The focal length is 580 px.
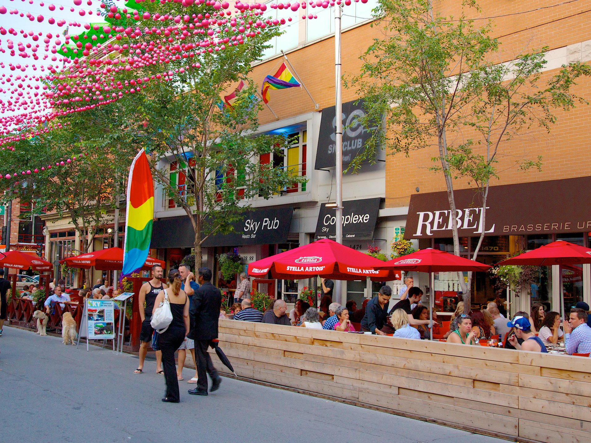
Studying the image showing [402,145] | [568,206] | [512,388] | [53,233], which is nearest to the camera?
[512,388]

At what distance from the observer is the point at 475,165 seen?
1347 centimetres

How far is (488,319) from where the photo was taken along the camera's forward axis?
35.9ft

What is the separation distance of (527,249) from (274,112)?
10.6 metres

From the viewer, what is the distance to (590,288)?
1272 centimetres

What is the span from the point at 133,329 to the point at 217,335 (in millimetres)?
4864

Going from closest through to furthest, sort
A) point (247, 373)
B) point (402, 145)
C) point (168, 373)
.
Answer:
point (168, 373)
point (247, 373)
point (402, 145)

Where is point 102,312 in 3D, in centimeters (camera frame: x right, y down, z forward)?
(-432, 204, 1289)

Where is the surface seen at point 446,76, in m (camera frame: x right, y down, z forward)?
(3.63, -3.49, 13.89)

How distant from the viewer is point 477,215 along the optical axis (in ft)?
45.4

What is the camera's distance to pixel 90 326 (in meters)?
12.7

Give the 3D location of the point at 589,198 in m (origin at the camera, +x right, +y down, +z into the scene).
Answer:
(6.16, -0.48, 12.13)

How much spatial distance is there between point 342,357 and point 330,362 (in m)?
0.25

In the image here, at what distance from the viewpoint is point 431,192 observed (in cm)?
1539

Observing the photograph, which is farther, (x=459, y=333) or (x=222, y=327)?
(x=222, y=327)

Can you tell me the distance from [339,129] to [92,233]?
53.4 ft

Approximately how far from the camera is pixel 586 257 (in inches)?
395

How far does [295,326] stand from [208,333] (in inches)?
61.8

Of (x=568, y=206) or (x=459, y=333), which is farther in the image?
(x=568, y=206)

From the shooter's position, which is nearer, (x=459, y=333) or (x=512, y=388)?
(x=512, y=388)

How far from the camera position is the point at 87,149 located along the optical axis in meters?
19.0

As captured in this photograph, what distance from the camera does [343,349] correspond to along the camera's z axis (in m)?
8.01

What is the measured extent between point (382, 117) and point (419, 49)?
3.04m
